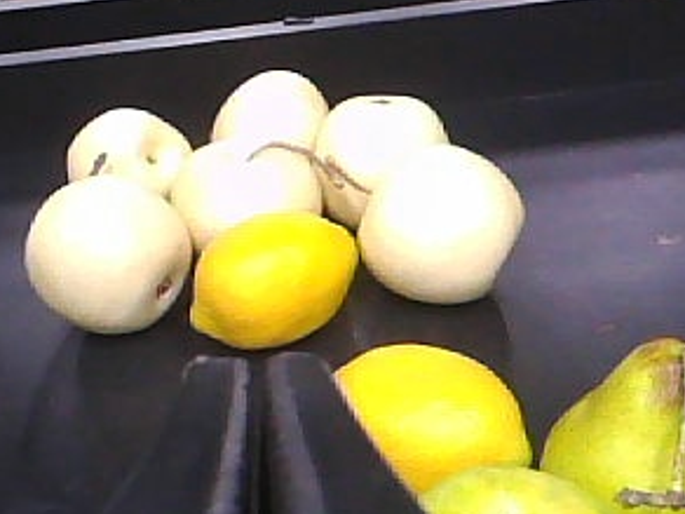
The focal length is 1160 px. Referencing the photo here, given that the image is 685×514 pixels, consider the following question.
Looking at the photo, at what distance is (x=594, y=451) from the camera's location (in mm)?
431

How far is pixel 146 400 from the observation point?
56.4 cm

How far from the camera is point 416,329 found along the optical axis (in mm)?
594

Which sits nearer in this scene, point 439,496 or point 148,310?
point 439,496

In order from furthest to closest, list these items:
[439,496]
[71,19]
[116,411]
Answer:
[71,19] > [116,411] > [439,496]

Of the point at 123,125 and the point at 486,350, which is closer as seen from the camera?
the point at 486,350

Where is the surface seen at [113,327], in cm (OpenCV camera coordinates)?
(-11.8, 3.7, 59.5)

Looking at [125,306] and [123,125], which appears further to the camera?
[123,125]

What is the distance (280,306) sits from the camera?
563mm

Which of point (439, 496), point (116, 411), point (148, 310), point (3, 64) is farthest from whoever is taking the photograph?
point (3, 64)

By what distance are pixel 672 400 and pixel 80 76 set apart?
502 millimetres

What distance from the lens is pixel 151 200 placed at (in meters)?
0.599

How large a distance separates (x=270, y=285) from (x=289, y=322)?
0.023 metres

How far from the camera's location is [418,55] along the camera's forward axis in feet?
2.623

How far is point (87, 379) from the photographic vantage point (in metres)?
0.581

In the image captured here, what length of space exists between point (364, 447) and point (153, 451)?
1.7 cm

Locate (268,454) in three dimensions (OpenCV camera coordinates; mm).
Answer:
(-7, 17, 104)

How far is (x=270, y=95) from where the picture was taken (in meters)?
0.695

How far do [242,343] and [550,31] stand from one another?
354 millimetres

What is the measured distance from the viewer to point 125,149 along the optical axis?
66.1 cm

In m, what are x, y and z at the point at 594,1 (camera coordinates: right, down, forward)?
(0.169, -0.173, 0.788)

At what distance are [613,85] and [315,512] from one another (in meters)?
0.769

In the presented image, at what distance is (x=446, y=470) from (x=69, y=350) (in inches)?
9.46
